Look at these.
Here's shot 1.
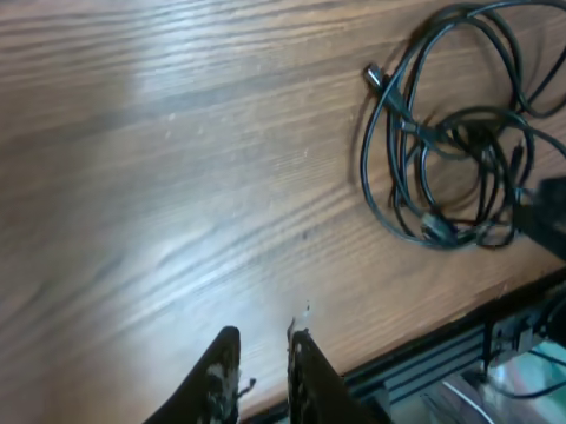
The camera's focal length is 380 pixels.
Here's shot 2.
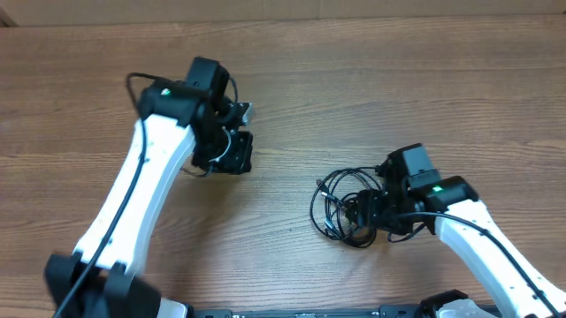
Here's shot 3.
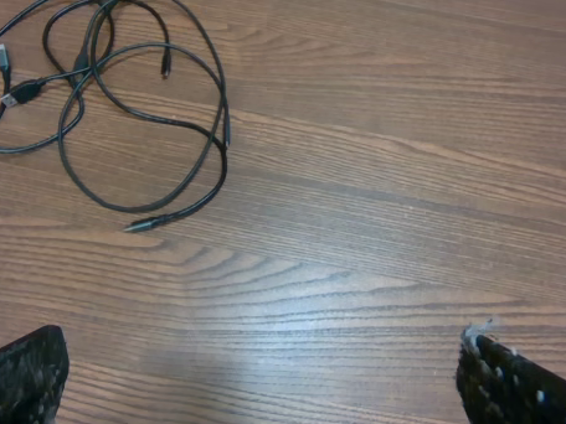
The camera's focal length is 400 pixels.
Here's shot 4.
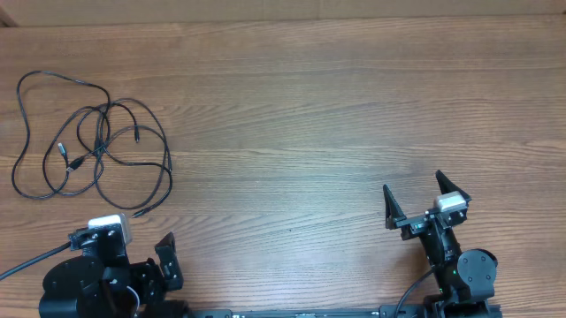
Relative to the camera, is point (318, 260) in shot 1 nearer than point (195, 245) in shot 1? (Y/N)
N
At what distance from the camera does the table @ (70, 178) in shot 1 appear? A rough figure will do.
I'd estimate 23 cm.
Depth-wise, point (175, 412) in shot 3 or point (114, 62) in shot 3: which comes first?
Point (175, 412) in shot 3 is nearer the lens.
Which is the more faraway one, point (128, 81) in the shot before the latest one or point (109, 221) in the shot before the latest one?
Point (128, 81) in the shot before the latest one is deeper.
